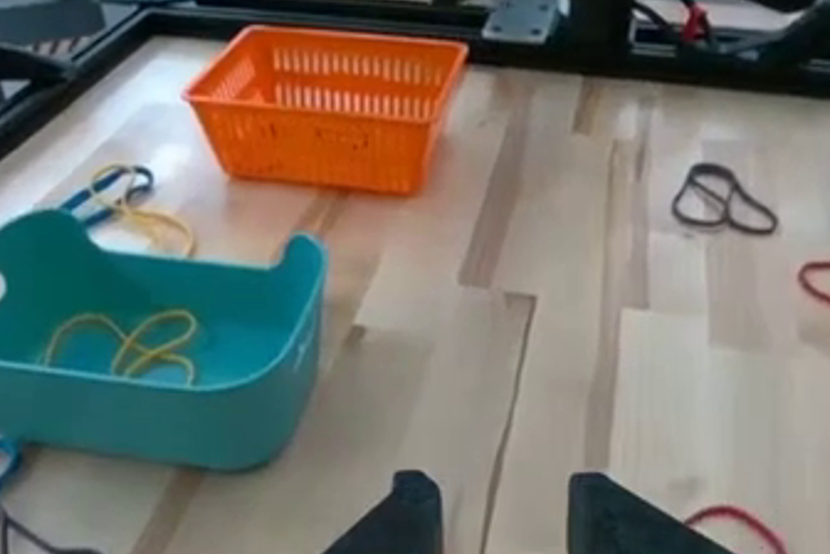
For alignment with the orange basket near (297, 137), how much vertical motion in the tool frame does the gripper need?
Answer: Up 22 mm
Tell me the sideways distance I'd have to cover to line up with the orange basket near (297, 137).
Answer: Left 91 mm
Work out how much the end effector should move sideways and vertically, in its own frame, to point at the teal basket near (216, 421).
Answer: Left 92 mm, then down 65 mm
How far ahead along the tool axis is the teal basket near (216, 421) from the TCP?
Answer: 176 mm
